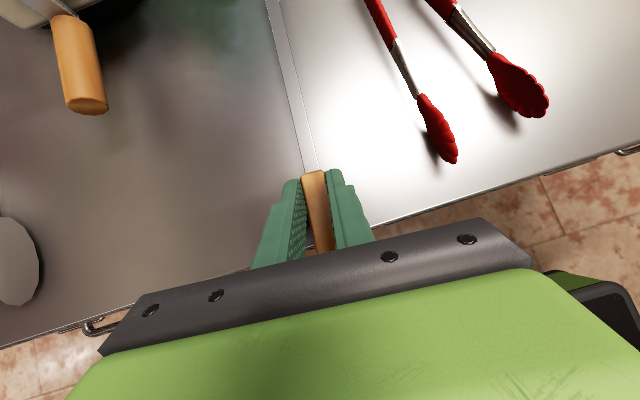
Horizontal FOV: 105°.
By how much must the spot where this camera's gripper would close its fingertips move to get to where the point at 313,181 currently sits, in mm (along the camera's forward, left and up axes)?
(-5, 2, 5)

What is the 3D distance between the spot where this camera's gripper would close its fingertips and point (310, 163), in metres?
0.022

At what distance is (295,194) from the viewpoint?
0.154m

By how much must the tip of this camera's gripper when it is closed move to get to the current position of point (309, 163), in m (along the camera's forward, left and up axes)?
(0.009, 0.005, 0.020)

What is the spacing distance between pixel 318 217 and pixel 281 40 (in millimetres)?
153

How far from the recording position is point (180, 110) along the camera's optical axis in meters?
0.219

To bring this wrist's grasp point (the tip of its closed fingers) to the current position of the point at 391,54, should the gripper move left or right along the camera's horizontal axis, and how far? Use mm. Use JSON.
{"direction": "right", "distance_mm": 59}

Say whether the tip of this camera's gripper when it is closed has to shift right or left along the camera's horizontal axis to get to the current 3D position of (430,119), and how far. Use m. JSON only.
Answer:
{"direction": "right", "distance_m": 0.081}

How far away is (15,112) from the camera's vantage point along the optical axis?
0.782ft

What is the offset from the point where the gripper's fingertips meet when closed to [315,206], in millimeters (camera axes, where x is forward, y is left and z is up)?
(-7, 0, -13)

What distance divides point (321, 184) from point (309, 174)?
0.012 meters

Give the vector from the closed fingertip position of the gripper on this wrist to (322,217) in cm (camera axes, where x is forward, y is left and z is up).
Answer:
(-0.9, -0.5, -2.1)

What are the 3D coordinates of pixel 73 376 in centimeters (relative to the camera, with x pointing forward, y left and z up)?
(114.7, 113.8, -81.5)

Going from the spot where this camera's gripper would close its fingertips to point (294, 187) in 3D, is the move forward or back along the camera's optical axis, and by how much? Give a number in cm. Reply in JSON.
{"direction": "back", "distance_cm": 2.0}

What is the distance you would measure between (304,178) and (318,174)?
0.035 feet

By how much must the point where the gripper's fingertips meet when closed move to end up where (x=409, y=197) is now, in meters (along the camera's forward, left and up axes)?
(0.004, -0.072, -0.006)

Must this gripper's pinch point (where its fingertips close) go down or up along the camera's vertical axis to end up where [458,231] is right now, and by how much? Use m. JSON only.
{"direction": "down", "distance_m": 0.017}

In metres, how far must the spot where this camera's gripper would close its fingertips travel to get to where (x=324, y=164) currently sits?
0.026

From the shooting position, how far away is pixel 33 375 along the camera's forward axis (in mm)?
1169

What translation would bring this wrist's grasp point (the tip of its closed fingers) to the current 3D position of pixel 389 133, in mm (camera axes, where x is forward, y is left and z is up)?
(11, -58, 44)
